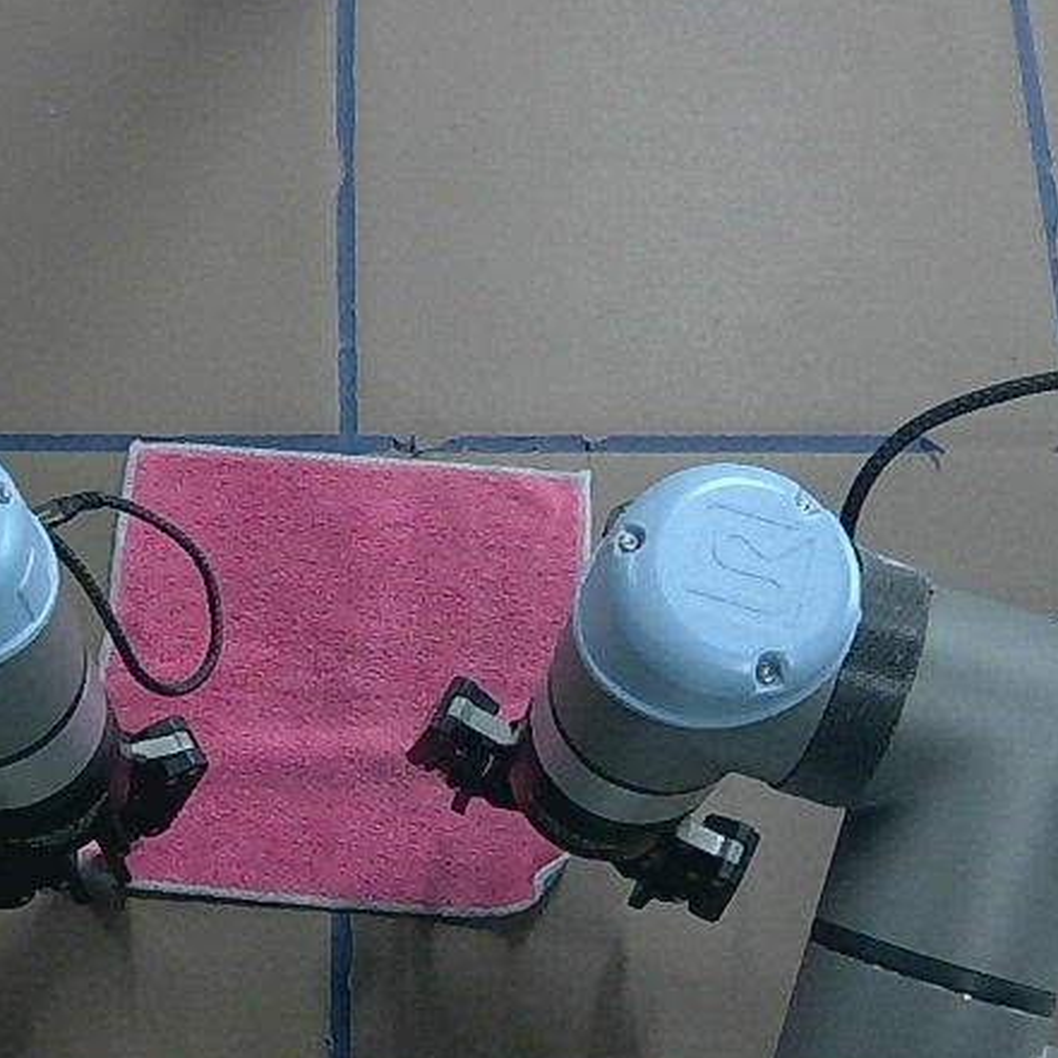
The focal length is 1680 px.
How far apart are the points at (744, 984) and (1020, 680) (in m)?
0.34
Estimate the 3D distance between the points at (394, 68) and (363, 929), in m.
0.51
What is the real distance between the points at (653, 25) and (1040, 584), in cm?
40.3
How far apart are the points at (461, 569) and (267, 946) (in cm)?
21.8
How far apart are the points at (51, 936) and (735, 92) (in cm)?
61.5
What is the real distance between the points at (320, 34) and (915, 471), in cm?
42.8
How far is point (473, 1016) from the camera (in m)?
0.79
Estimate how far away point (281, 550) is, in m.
0.87
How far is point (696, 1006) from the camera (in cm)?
79.3
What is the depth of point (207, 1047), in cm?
78.5
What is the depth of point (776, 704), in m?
0.49
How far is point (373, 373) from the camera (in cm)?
91.0
